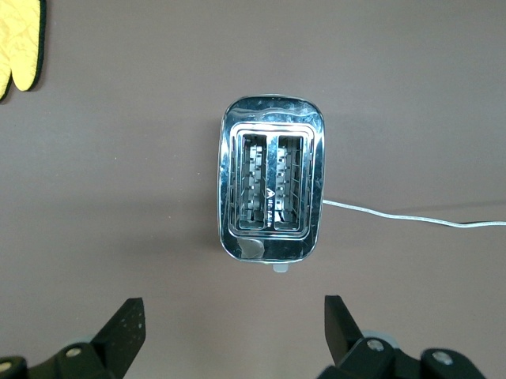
Input: What's the range from the camera to the toaster at 270,189?
Output: 44.3 cm
Input: Distance and direction, both horizontal and vertical, from the gripper's aim to the toaster at 270,189?
Output: 3.6 cm to the right, 2.8 cm up
